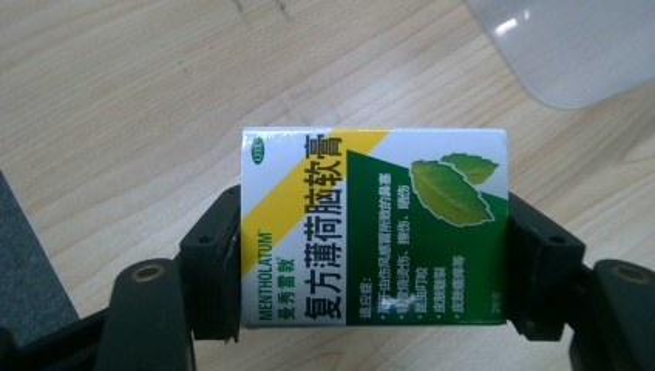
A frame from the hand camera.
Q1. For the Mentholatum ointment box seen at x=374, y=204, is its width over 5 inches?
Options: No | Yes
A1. No

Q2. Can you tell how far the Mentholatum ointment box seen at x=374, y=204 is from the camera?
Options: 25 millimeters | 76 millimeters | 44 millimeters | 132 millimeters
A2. 76 millimeters

